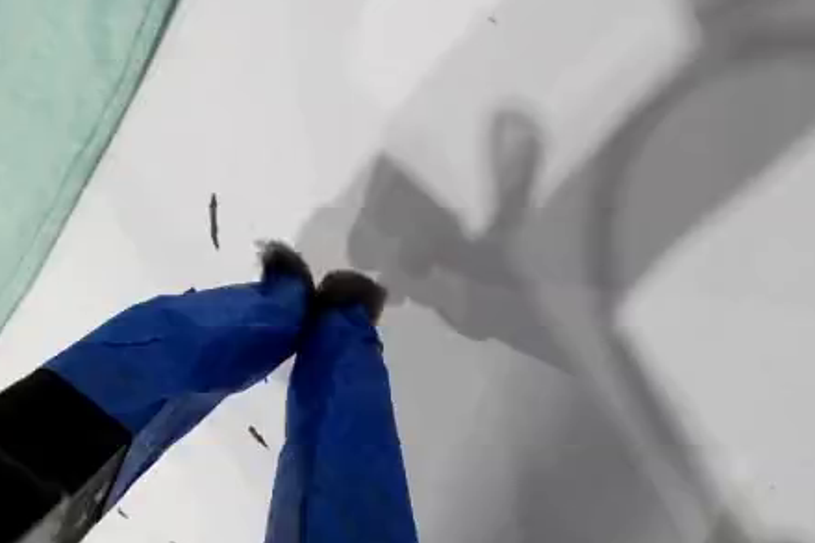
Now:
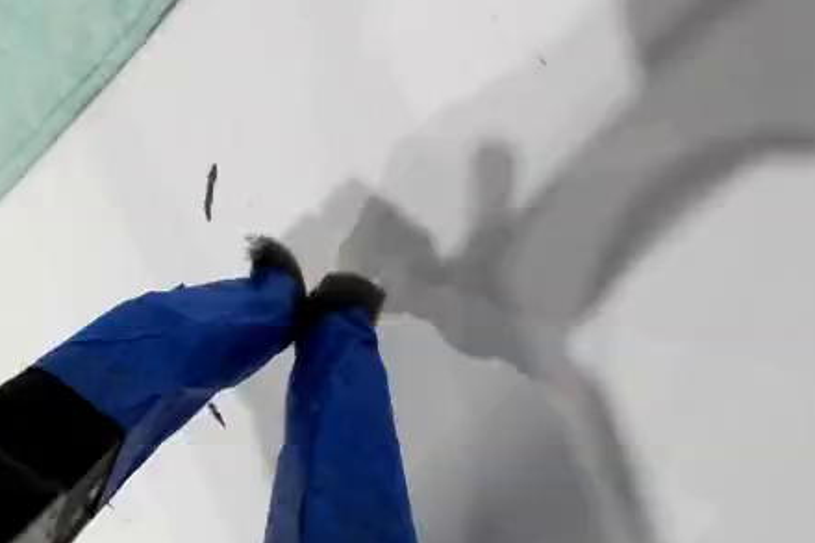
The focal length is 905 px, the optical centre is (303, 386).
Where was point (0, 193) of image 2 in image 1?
[37, 265]
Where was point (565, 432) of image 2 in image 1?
[596, 386]
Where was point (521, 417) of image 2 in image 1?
[549, 380]
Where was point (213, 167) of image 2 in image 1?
[213, 197]
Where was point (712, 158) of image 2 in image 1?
[682, 72]
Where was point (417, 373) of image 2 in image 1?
[439, 355]
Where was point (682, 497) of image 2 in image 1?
[729, 431]
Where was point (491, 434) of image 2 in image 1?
[523, 403]
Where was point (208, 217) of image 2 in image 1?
[215, 245]
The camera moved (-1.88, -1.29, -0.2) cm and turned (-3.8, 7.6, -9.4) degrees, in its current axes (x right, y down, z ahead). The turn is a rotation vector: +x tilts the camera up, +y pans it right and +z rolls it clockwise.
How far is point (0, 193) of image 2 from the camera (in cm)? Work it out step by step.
In image 1: (37, 265)
Lens distortion: small
Without the rotation = (37, 265) rotated by (3.8, -7.6, 9.4) degrees = (-73, 141)
Disparity in x = -73 − 0 = -73 px
Pixels from centre = -73 − 303 = -376 px
Depth = (focal length × move right − pixels from centre × move ahead) / disparity = (905 × (-1.88) − (-376) × (-0.2)) / (-73) = (-1701.4 − 75.2) / (-73) = -1776.6 / (-73) = 24.3 cm
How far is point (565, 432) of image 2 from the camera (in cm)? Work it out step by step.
In image 1: (596, 386)
Lens distortion: small
Without the rotation = (596, 386) rotated by (3.8, -7.6, 9.4) degrees = (470, 364)
Disparity in x = 470 − 565 = -95 px
Pixels from centre = 470 − 303 = 167 px
Depth = (focal length × move right − pixels from centre × move ahead) / disparity = (905 × (-1.88) − 167 × (-0.2)) / (-95) = (-1701.4 − (-33.4)) / (-95) = -1668 / (-95) = 17.6 cm
